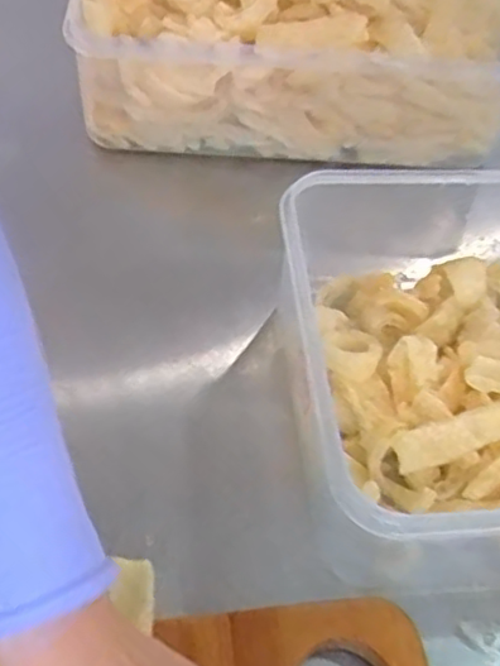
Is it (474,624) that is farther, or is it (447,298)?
(447,298)

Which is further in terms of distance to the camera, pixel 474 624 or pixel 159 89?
pixel 159 89

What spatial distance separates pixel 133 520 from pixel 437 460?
178 mm

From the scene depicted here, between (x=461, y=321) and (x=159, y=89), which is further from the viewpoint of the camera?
(x=159, y=89)

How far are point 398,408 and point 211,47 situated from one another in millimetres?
312

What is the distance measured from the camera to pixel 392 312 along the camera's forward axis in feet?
1.679

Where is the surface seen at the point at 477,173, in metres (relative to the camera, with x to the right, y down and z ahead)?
(0.148, -0.103, 0.506)

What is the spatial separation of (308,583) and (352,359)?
138 millimetres

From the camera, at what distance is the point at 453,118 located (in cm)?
60.8

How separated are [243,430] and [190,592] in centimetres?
11.3

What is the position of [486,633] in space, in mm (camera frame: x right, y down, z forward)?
(127, 161, 416)

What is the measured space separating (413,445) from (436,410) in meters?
0.026

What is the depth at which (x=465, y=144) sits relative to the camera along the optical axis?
0.631m

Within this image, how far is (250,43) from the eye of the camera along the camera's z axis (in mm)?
573

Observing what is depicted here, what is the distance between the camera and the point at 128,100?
1.964ft

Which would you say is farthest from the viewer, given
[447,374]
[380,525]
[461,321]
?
[461,321]

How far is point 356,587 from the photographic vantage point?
418 mm

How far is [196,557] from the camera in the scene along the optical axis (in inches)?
16.65

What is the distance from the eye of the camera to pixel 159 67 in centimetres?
59.1

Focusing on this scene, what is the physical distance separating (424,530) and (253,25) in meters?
0.402

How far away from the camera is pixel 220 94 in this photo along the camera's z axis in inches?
23.01

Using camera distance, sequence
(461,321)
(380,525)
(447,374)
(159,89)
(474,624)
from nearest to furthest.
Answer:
(380,525)
(474,624)
(447,374)
(461,321)
(159,89)

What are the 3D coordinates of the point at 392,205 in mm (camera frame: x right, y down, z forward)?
(97, -87, 532)
